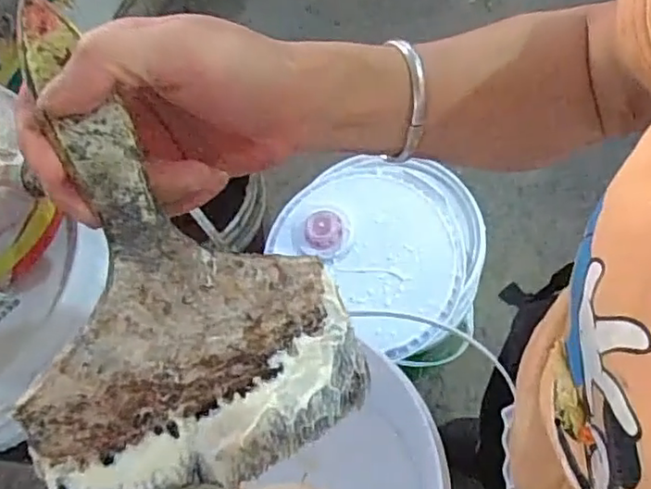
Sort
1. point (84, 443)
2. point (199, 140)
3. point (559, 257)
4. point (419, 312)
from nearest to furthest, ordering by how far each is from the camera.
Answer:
1. point (84, 443)
2. point (199, 140)
3. point (419, 312)
4. point (559, 257)

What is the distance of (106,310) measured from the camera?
235 millimetres

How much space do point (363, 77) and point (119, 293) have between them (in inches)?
5.56

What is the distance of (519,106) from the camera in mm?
328

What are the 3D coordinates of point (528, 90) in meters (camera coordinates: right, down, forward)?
(0.110, -0.084, 0.325)

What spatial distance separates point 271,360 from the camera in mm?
249

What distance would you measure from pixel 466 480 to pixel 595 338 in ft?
3.305

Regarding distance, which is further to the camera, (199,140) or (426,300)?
(426,300)

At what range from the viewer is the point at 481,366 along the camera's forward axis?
4.004 ft

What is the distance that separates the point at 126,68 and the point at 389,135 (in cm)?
13.6

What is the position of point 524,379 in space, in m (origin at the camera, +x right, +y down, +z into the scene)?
(0.154, 0.103, 0.472)

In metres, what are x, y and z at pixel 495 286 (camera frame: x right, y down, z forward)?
(0.371, 0.090, 1.328)

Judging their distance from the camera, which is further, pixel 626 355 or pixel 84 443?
pixel 84 443

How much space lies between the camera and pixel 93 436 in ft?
0.754

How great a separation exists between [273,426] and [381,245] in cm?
66.8

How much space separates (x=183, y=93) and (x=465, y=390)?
3.576ft

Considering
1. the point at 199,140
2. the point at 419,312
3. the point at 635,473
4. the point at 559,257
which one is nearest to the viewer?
the point at 635,473

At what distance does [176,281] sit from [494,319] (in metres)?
1.146

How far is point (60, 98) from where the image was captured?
0.735 feet

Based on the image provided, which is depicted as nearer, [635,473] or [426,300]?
[635,473]

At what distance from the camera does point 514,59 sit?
1.048ft

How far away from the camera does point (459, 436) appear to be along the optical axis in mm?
1152

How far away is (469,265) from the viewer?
35.68 inches
